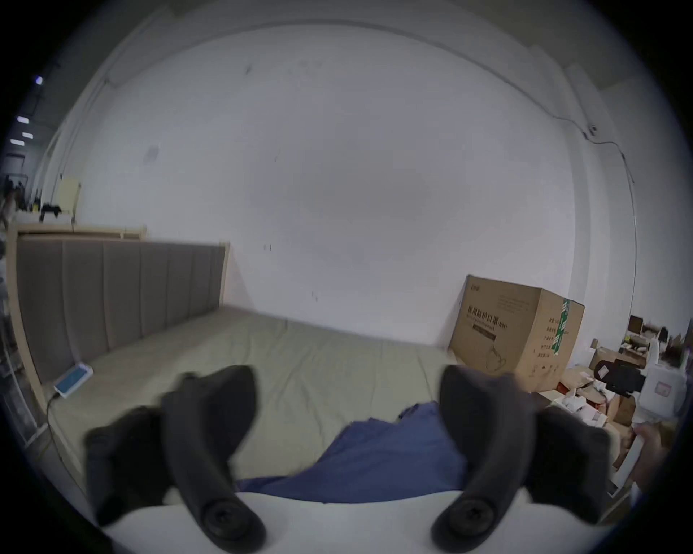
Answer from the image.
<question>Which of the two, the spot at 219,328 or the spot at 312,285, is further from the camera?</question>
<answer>the spot at 312,285</answer>
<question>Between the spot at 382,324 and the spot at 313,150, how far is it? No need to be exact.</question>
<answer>45 inches</answer>
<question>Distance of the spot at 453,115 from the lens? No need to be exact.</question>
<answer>42 inches</answer>
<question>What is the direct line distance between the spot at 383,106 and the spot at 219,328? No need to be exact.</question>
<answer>65 inches</answer>
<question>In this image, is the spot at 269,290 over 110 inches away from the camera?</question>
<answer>no</answer>
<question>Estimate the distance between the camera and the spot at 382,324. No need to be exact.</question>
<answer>47 inches</answer>
